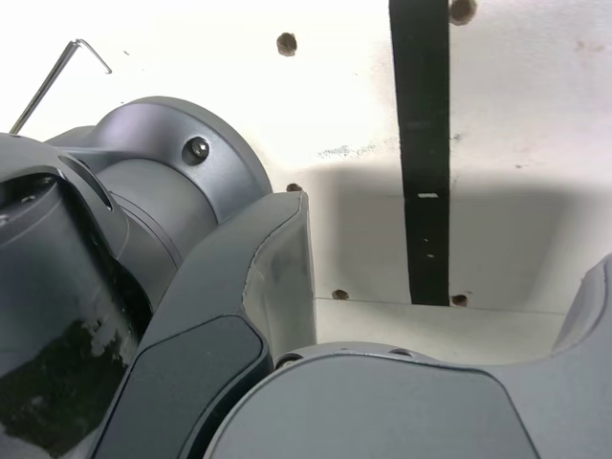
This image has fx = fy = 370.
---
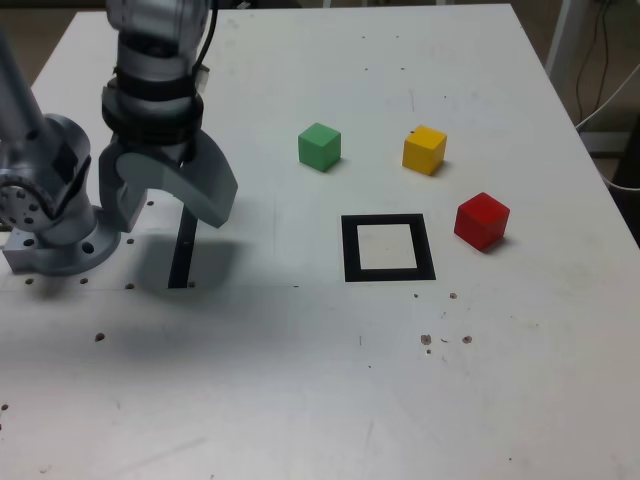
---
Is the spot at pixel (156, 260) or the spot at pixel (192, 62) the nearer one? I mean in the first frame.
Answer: the spot at pixel (156, 260)
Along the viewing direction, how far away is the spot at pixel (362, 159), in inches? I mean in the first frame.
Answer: 6.5in
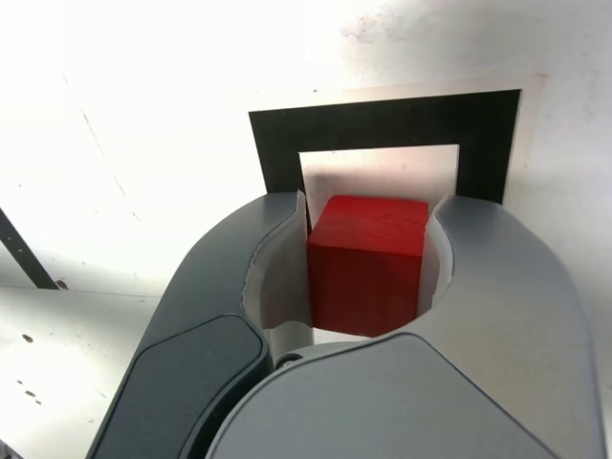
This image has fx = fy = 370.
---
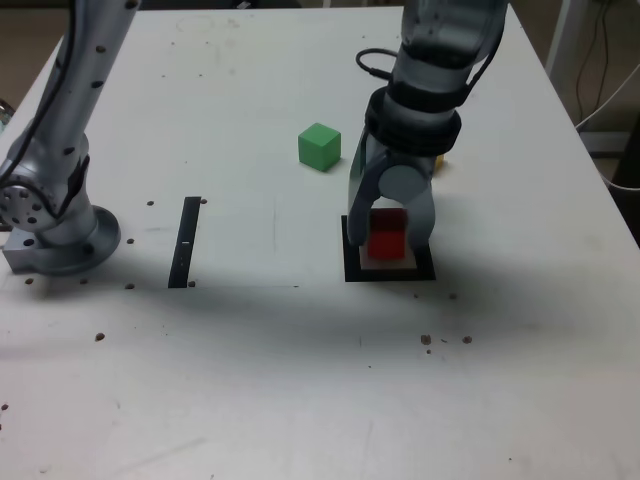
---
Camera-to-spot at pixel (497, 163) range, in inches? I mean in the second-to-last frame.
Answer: 5.4in
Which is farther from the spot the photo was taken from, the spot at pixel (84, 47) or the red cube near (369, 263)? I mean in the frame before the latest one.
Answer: the spot at pixel (84, 47)
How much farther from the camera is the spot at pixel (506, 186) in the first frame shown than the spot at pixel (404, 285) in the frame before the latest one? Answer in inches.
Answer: 1.4in
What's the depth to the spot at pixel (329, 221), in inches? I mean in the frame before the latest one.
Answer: 5.5in
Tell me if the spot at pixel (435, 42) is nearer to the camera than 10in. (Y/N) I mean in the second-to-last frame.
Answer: Y
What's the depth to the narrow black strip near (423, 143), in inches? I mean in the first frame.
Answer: 6.1in
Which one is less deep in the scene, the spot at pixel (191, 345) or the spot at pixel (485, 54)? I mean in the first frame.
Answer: the spot at pixel (191, 345)
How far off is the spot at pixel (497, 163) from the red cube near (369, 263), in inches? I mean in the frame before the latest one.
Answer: 2.5in
